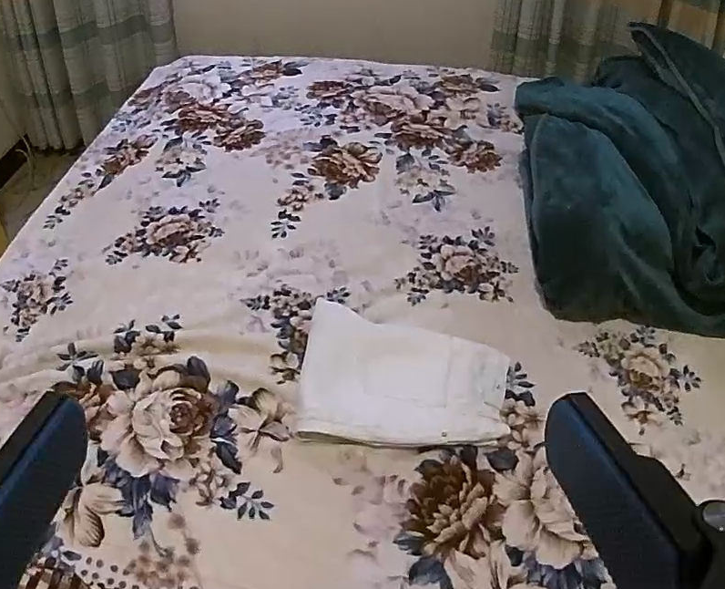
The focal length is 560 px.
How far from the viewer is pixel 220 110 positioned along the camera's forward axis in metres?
1.395

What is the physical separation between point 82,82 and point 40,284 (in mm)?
1271

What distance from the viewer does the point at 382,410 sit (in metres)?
0.775

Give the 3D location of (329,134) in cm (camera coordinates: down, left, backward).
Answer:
(-38.6, 7.8, -131.5)

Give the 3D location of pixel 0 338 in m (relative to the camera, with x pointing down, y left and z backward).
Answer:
(0.097, 0.646, -0.856)

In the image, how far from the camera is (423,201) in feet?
3.775

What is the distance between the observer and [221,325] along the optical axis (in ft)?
2.917

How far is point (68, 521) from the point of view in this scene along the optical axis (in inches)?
24.58

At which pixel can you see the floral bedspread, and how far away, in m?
(217, 197), 1.128 m

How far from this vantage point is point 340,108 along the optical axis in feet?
4.601

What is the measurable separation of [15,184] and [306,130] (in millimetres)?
1445

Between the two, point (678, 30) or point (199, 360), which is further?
point (678, 30)

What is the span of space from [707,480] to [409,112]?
3.621ft

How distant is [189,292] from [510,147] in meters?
0.828

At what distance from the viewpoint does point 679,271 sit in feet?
2.932

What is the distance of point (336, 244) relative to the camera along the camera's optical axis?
1.043 m

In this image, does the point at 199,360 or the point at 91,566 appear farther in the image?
the point at 199,360

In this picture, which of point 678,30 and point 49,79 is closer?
point 678,30
